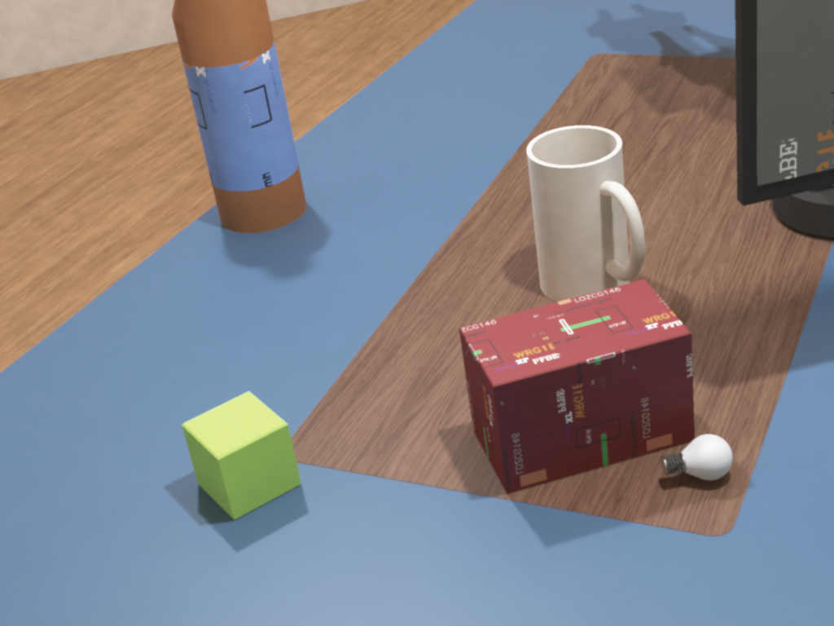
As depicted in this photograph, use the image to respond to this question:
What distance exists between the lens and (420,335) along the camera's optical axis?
98.1cm

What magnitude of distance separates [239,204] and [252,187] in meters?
0.02

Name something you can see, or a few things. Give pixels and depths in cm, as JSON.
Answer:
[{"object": "box", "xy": [579, 384], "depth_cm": 79.2}, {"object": "mug", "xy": [582, 213], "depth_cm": 94.5}]

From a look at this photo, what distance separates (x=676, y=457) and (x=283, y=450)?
237 mm

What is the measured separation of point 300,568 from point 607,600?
17.9 cm

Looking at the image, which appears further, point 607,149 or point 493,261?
point 493,261

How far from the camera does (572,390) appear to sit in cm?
79.3

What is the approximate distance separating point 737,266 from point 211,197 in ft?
8.26

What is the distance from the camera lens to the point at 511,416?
0.79 m

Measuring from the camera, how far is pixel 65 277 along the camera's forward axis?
3138 mm

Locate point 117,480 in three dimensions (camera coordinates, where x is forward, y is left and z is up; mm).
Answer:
(883, 194, -109)

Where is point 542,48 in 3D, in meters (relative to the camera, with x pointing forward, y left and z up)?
(1.417, -0.130, 0.276)

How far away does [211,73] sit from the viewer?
3.533 feet

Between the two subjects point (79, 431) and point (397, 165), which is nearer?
point (79, 431)

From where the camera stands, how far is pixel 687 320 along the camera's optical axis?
0.95 m

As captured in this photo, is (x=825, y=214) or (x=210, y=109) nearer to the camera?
(x=825, y=214)

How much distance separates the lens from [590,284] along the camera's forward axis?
976 mm

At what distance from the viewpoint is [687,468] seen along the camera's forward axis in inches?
31.30
